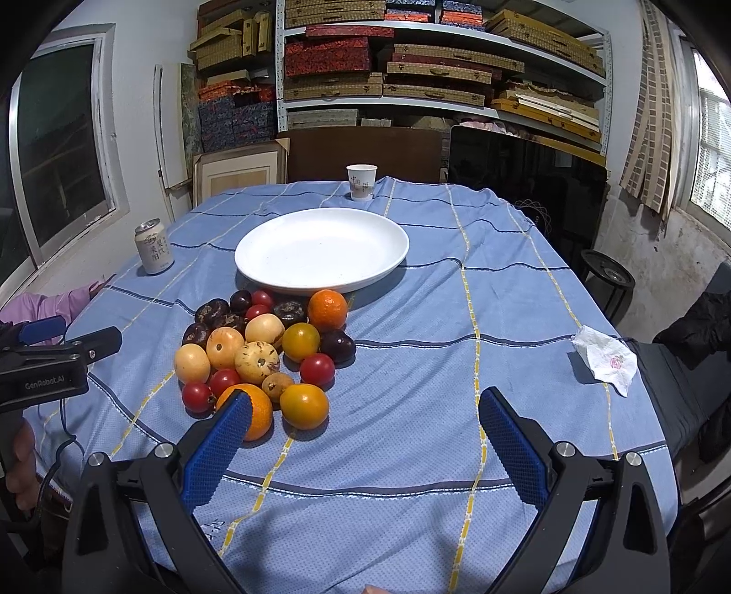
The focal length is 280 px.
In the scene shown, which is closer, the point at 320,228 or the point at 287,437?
the point at 287,437

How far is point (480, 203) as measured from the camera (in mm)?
669

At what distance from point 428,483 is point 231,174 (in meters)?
1.71

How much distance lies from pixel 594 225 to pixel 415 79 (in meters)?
1.32

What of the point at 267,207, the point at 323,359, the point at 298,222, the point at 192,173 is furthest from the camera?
the point at 192,173

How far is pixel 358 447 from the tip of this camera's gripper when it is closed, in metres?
0.10

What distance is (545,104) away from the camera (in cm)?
95.4

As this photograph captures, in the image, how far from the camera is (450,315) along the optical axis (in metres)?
0.32

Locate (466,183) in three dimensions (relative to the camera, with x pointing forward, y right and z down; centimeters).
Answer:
(126.5, 50.1, -64.7)

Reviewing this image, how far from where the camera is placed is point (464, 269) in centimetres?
40.5

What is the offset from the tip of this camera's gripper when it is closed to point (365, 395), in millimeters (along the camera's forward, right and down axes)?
(111, -3, 38)

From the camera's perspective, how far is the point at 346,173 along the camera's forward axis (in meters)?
1.38

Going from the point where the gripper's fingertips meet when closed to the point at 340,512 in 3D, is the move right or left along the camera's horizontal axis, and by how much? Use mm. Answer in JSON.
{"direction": "left", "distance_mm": 19}

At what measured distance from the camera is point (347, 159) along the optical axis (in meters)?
1.34

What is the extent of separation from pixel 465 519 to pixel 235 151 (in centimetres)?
178.8

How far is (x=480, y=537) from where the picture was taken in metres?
0.13

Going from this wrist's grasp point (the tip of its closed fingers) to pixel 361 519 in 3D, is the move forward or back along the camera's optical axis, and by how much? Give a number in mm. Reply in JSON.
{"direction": "forward", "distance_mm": 19}

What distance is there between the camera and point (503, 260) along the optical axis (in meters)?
0.42

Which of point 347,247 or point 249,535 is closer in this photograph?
point 249,535

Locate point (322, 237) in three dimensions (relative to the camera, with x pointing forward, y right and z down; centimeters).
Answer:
(46.4, -7.7, -12.6)

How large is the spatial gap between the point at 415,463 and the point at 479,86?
1625mm

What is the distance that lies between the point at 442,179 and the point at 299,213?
115.0 cm

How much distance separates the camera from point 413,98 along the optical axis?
3.690ft

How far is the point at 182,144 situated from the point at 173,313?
1.64 m

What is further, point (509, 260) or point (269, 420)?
point (509, 260)

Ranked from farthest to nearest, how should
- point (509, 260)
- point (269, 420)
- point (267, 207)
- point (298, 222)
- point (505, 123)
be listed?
point (505, 123), point (267, 207), point (298, 222), point (509, 260), point (269, 420)

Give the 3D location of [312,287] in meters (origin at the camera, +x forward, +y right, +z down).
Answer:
(0.303, -0.060, -0.026)
